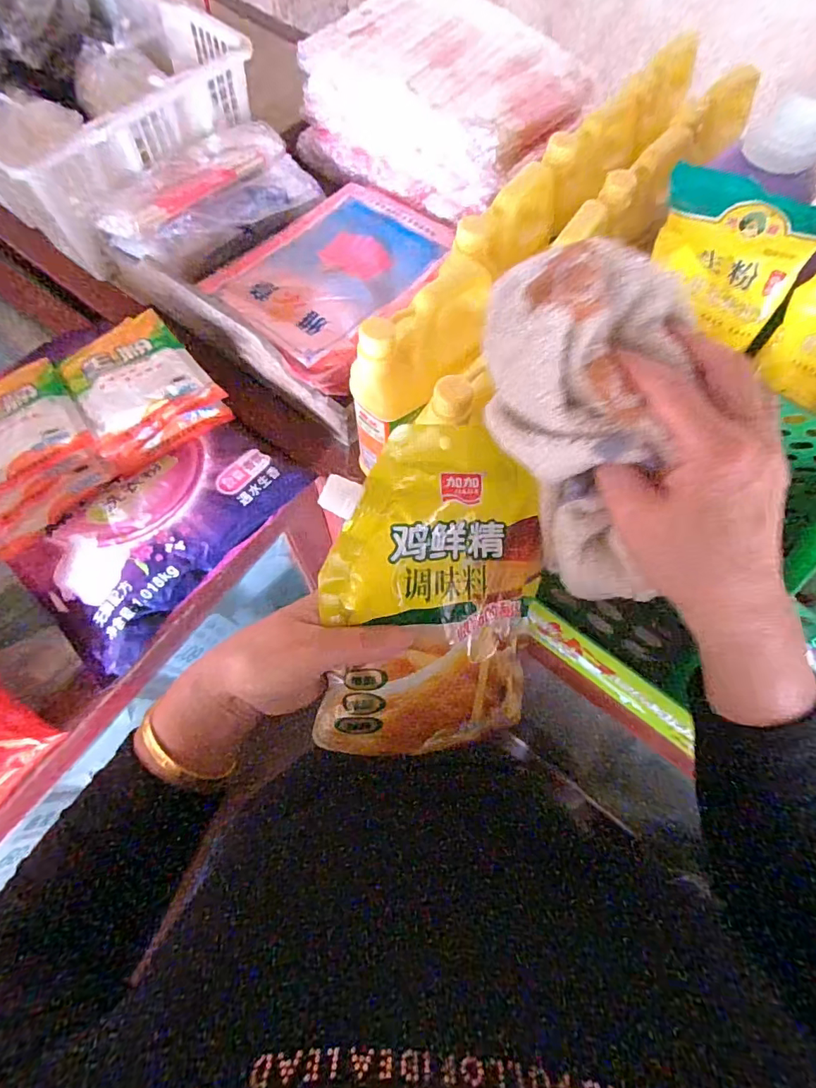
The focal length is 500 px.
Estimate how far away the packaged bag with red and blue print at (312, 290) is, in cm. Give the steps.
Edge pixels: (414, 209), (296, 376)
Real span ≈ 25.8 cm
Apparent span = √((414 - 296)² + (376 - 209)²) = 204 px
Depth = focal length × real span / apparent span = 500 × 25.8 / 204 = 63.2 cm
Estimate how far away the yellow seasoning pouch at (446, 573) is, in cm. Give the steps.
Edge pixels: (434, 422), (425, 752)
Real span ≈ 20.5 cm
Apparent span = √((434 - 425)² + (752 - 422)²) = 330 px
Depth = focal length × real span / apparent span = 500 × 20.5 / 330 = 31.1 cm
